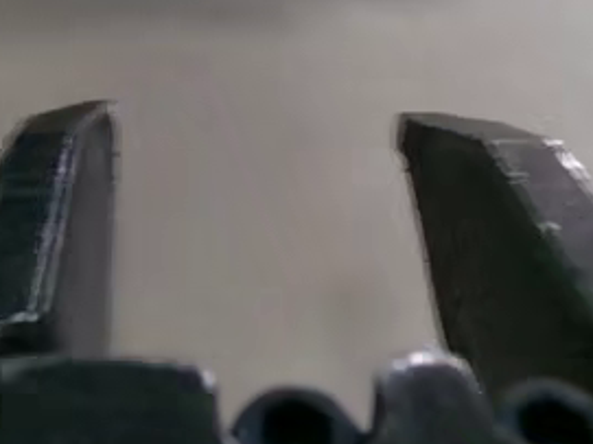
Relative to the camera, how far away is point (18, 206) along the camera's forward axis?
71 millimetres

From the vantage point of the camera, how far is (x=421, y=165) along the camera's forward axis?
10.0 cm

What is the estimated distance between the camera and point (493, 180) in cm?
8.2

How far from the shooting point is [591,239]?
73 mm

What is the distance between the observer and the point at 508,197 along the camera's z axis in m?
0.078

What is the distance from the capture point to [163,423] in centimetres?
5.8

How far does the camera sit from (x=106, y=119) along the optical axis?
9.2cm

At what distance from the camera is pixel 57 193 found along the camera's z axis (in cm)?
7.3

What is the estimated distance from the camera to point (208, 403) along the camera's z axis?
0.060 metres
